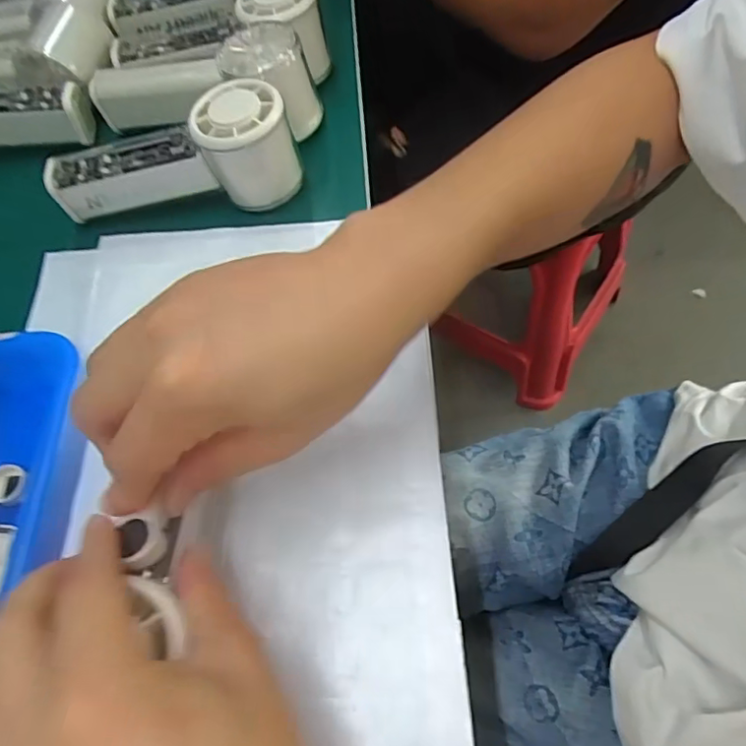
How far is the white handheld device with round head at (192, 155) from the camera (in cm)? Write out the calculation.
Edge pixels: (51, 198), (291, 127)
Physical size: about 16.0 cm
Apparent size = sqrt((291 - 51)^2 + (198 - 127)^2) = 250 px
Focal length: about 570 px
Distance from the camera = focal length * physical size / apparent size = 570 * 16.0 / 250 = 36.5 cm
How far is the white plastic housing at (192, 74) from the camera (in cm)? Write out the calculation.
Edge pixels: (89, 88), (320, 100)
Physical size: about 16.0 cm
Apparent size = sqrt((320 - 89)^2 + (100 - 88)^2) = 231 px
Distance from the camera = focal length * physical size / apparent size = 570 * 16.0 / 231 = 39.5 cm
